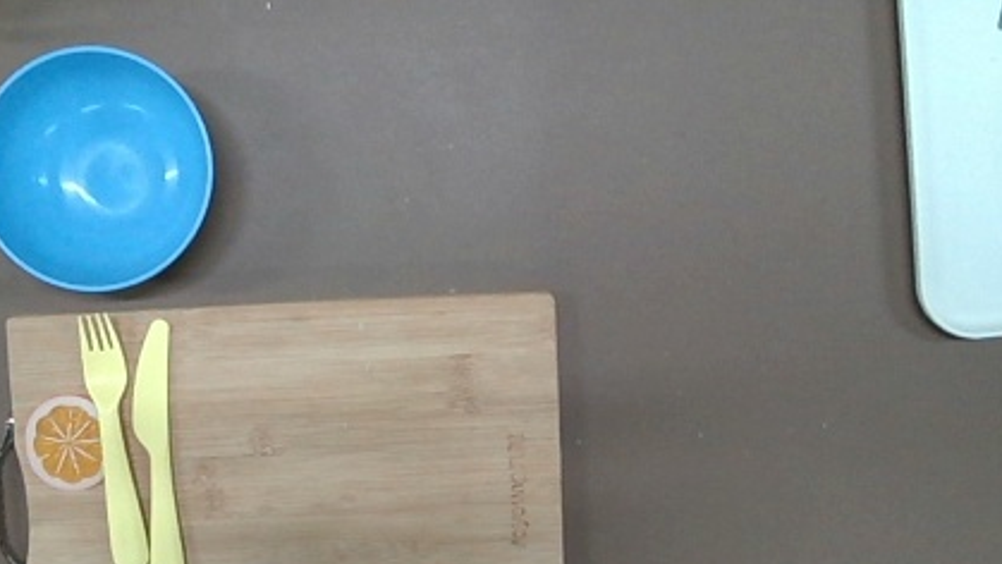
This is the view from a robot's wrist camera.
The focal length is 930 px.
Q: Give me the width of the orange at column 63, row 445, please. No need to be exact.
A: 2 inches.
